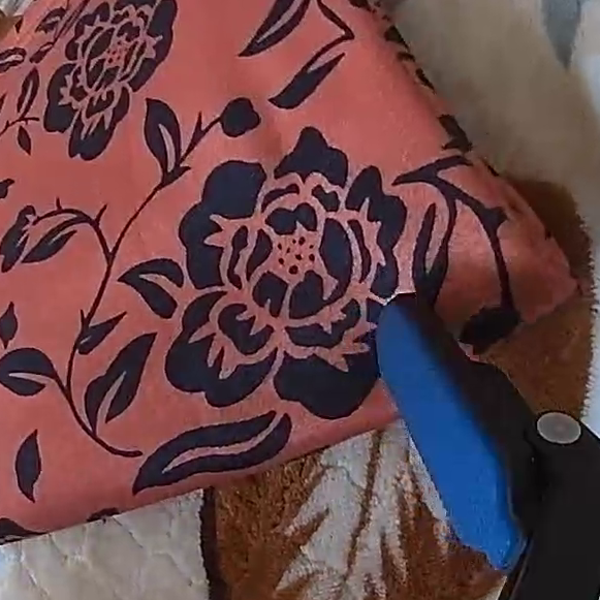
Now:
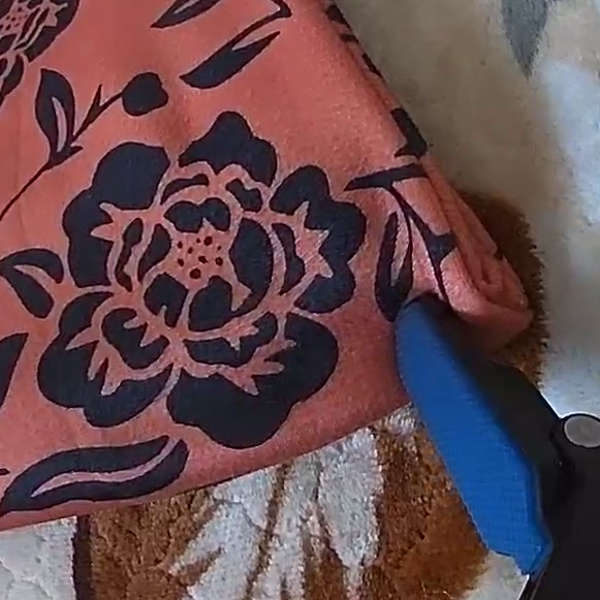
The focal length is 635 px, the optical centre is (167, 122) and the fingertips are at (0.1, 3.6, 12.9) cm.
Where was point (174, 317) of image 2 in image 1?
[277, 308]
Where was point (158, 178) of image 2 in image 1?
[257, 189]
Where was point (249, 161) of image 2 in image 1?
[326, 168]
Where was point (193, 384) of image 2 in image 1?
[295, 365]
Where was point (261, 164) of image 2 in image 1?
[336, 170]
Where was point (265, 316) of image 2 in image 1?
[350, 302]
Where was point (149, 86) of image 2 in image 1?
[242, 109]
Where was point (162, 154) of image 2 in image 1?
[259, 169]
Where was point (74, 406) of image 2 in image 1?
[197, 391]
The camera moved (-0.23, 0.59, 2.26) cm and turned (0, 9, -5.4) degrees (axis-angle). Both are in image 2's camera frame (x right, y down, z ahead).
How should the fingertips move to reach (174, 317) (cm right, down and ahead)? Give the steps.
Match in image 1: (277, 308)
Lens distortion: too large to triangulate
Estimated depth ≈ 12.6 cm
Right of the camera = (x − centre x) × depth / focal length = (174 − 167) × 12.6 / 635 = 0.1 cm
Down from the camera = (y − centre y) × depth / focal length = (317 − 122) × 12.6 / 635 = 3.9 cm
Offset = (right, down, depth) − fingertips = (0.1, 3.9, 12.6) − (0.1, 3.6, 12.9) = (0.0, 0.3, -0.3) cm
Would closing now pinch that exact spot? yes
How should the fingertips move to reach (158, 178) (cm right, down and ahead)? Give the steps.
Match in image 1: (257, 189)
Lens distortion: too large to triangulate
Estimated depth ≈ 14.2 cm
Right of the camera = (x − centre x) × depth / focal length = (158 − 167) × 14.2 / 635 = -0.2 cm
Down from the camera = (y − centre y) × depth / focal length = (178 − 122) × 14.2 / 635 = 1.3 cm
Offset = (right, down, depth) − fingertips = (-0.2, 1.3, 14.2) − (0.1, 3.6, 12.9) = (-0.3, -2.3, 1.3) cm
Would closing now pinch that exact spot? no
